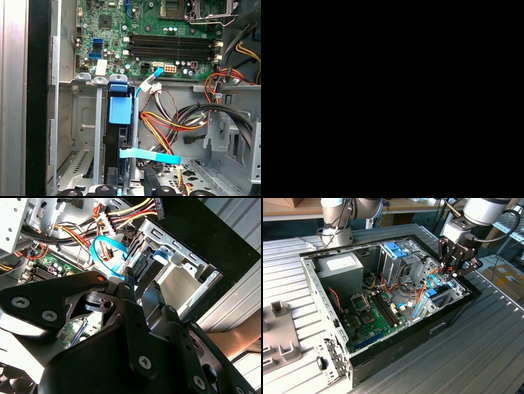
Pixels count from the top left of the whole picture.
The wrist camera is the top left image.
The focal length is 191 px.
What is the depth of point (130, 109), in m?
0.19
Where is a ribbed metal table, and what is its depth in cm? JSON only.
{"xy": [3, 105], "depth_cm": 35.4}
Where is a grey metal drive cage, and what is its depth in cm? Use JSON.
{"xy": [85, 129], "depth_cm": 34.9}
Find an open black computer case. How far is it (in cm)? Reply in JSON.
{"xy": [40, 81], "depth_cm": 17.1}
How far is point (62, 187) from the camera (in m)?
0.20
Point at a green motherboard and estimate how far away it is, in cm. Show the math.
Pixel: (157, 27)
Opposite edges: (76, 31), (222, 31)
Size in the image = 222 - 76 = 146 px
True size ≈ 24.5 cm
Distance from the camera = focal length × true size / size in the image = 191 × 24.5 / 146 = 32.1 cm
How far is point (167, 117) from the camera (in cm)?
30.8
